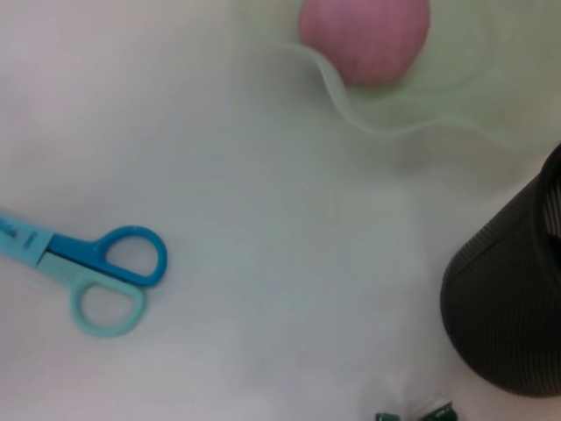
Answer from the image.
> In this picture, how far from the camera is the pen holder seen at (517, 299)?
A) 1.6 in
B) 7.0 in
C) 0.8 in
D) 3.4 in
B
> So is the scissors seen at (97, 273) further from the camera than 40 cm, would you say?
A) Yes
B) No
B
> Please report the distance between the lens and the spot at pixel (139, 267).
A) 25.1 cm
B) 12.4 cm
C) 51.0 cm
A
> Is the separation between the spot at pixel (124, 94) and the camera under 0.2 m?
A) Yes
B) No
B
